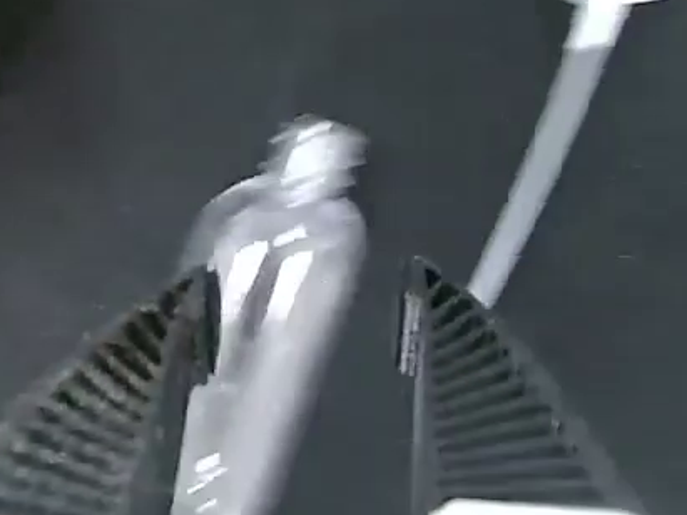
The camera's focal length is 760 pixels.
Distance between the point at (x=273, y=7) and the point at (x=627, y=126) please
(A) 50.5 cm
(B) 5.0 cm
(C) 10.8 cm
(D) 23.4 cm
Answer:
C
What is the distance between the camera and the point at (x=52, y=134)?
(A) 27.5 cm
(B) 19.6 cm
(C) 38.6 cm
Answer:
B
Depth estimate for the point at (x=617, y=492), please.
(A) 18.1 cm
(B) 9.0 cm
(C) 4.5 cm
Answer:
B
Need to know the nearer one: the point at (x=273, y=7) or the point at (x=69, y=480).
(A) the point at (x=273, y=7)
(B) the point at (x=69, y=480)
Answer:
B
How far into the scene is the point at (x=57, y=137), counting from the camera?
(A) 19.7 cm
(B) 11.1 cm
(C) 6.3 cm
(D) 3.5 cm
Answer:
A
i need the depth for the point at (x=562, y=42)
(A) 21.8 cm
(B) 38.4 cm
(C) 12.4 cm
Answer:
A
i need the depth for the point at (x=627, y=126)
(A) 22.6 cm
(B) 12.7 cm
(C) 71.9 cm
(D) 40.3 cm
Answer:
A
